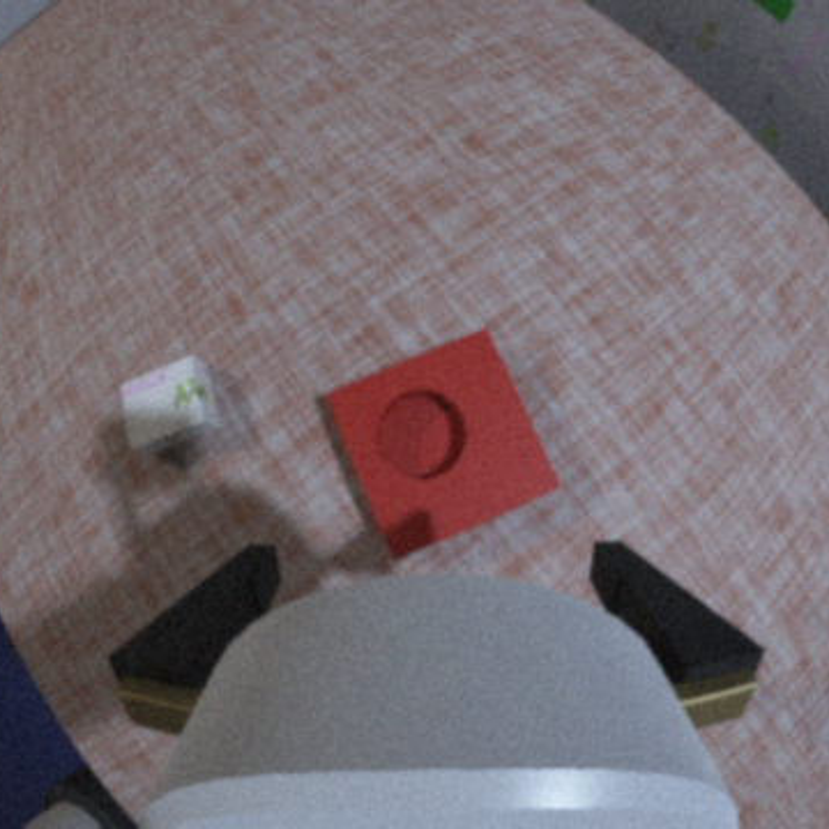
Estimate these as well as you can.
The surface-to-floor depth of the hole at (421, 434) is 1.7 cm.
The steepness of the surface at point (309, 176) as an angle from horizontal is 0°.
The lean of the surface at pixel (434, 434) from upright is 90°.
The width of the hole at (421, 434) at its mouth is 4.8 cm.
